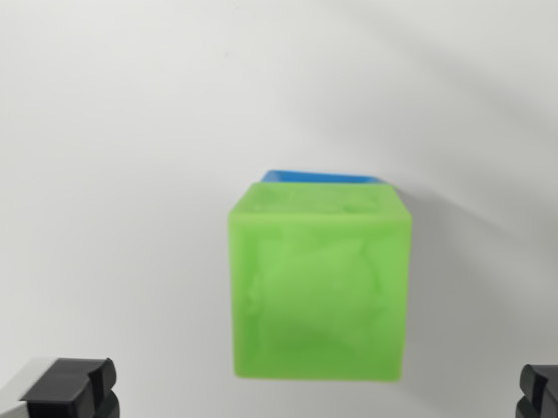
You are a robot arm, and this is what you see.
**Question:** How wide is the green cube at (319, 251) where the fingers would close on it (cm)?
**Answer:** 5.3 centimetres.

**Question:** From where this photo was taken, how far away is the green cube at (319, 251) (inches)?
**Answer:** 6.0 inches.

